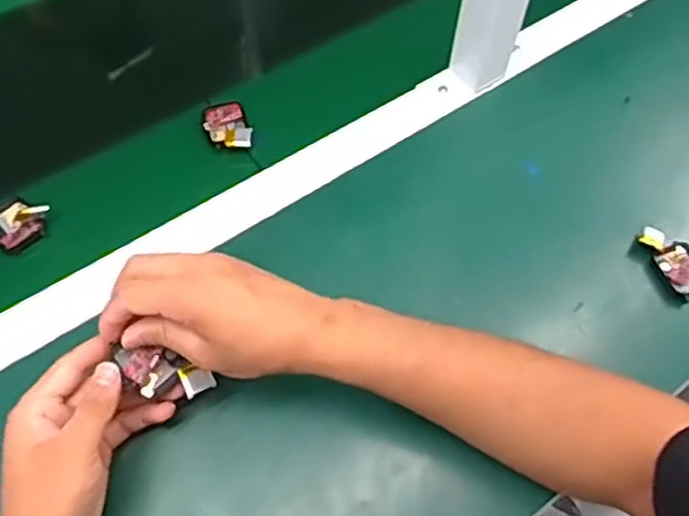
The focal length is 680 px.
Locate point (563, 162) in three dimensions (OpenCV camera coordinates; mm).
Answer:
(187, -82, 573)

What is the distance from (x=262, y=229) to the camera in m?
0.557

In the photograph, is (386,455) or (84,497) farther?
(386,455)

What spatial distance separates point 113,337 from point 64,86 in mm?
793

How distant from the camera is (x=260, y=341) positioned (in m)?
0.411

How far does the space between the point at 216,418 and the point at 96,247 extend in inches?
8.17

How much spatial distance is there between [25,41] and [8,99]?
9.5 cm

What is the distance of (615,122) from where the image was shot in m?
0.602

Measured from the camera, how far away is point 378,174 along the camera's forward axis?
0.568 meters

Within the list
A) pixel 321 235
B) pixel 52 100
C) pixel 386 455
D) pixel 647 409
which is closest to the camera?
pixel 647 409

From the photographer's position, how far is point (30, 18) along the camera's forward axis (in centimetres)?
102.9

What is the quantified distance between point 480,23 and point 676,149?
211 mm

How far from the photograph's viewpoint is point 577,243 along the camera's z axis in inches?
21.47

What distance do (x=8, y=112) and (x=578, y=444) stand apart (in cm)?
100.4

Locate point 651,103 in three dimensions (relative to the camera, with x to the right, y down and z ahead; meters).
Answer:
(0.283, -0.142, 0.611)

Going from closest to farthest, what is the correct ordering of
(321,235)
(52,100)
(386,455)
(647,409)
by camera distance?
(647,409)
(386,455)
(321,235)
(52,100)

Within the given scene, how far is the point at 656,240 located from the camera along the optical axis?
0.534 meters

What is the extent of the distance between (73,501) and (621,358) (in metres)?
0.389

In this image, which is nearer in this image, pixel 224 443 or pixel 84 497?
pixel 84 497

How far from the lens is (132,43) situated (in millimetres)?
1088

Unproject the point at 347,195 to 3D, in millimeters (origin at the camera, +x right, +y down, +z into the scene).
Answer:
(3, -52, 568)

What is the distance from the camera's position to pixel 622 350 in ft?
1.722

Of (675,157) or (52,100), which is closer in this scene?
(675,157)
